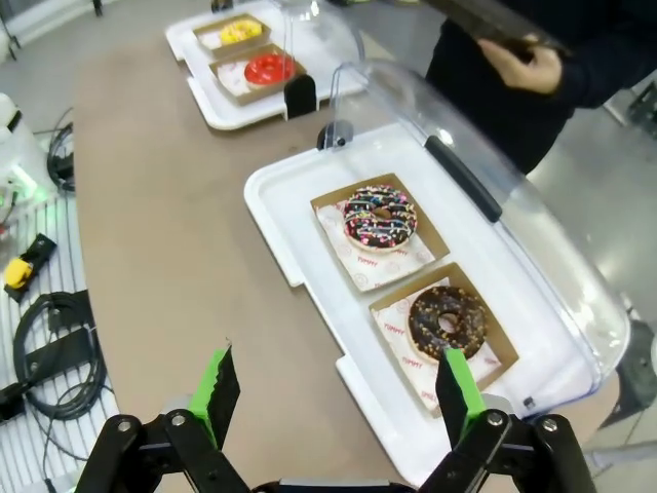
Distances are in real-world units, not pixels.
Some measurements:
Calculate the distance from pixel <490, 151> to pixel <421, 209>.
14.5 cm
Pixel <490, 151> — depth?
32.9 cm
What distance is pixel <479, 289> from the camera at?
45.2 cm
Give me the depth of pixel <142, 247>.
46.8 cm
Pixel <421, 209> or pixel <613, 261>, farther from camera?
pixel <613, 261>
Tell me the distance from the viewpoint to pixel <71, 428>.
45.8 cm
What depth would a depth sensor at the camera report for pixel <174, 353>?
40.3 cm
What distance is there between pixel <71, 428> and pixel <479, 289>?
66.5 cm
